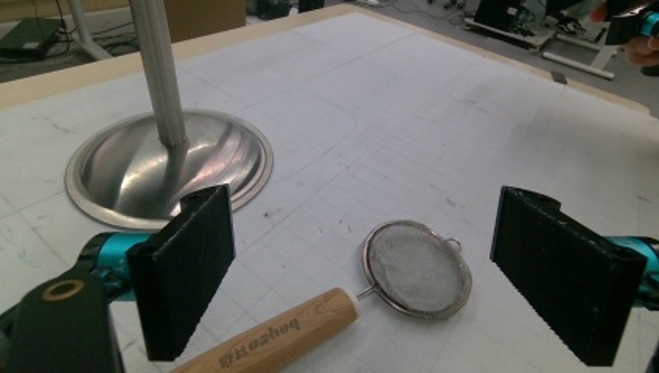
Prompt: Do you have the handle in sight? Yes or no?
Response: Yes

